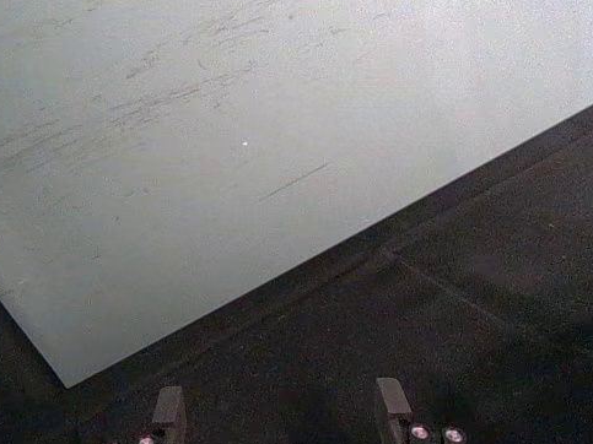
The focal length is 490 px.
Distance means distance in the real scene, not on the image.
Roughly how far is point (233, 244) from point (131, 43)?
0.33 meters

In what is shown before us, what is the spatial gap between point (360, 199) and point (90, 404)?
556 mm

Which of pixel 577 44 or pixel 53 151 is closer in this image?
pixel 53 151

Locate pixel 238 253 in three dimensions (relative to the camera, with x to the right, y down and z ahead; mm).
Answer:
(-92, 49, 766)

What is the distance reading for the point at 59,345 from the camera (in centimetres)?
69.3

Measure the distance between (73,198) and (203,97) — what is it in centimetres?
22.6

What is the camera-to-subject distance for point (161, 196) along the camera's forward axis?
2.254ft

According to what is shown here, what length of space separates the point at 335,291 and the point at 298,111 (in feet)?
1.31

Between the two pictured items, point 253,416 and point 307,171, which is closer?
point 253,416

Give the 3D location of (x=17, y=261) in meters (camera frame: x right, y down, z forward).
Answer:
(-0.381, 0.055, 0.635)

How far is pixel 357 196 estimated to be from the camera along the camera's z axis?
2.704 ft

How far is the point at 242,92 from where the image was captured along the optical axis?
68.7 centimetres

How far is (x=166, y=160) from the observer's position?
673 millimetres

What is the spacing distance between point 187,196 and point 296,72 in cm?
24.4

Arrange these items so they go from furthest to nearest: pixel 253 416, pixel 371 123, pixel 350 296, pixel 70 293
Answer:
1. pixel 371 123
2. pixel 70 293
3. pixel 350 296
4. pixel 253 416

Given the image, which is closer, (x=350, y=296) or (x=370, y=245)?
(x=350, y=296)

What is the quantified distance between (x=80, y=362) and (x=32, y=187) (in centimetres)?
28.0

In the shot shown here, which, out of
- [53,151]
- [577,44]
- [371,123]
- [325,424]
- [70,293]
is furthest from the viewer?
[577,44]

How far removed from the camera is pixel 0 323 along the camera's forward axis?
0.60 metres

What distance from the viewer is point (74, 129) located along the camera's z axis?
61.2 cm

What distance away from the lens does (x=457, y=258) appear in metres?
0.39

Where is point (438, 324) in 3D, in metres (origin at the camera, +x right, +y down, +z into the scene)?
(0.098, 0.071, 0.343)

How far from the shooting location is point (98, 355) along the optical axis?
0.72 m
